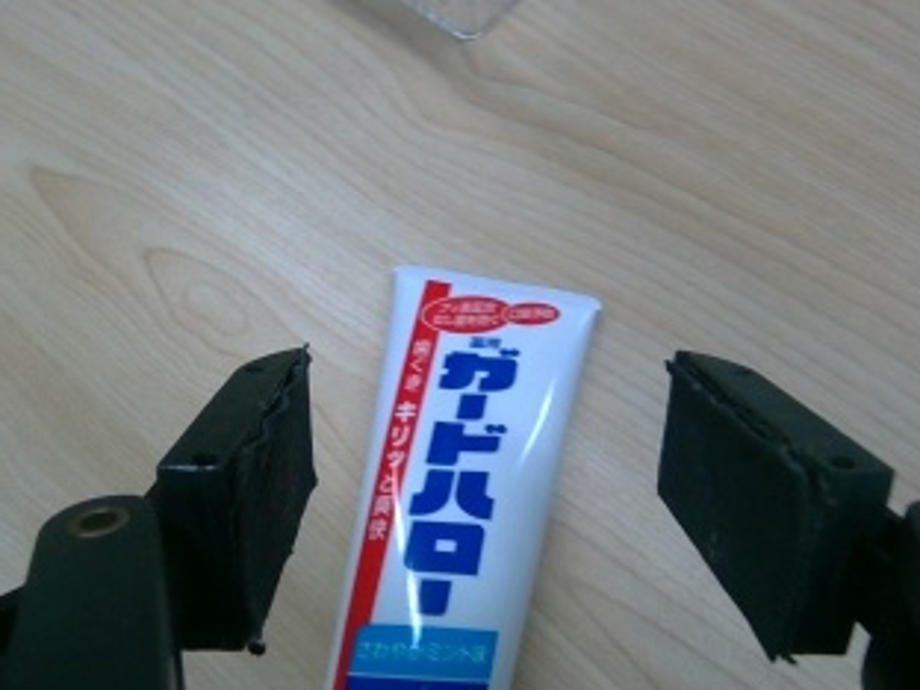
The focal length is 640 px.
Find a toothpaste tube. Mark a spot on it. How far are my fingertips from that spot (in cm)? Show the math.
Where the fingertips would meet: pixel (483, 390), depth ≈ 11.2 cm
Toothpaste tube: pixel (488, 337), depth ≈ 17.9 cm
Forward = object depth − fingertip depth = 17.9 − 11.2 = 6.7 cm
Right of the fingertips ≈ 0.7 cm
Down from the fingertips ≈ -1.1 cm
Total distance = √(forward² + right² + down²) = √(6.7² + 0.7² + (-1.1)²) = 6.8 cm
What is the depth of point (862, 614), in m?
0.068
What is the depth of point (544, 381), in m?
0.173
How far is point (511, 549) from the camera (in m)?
0.153
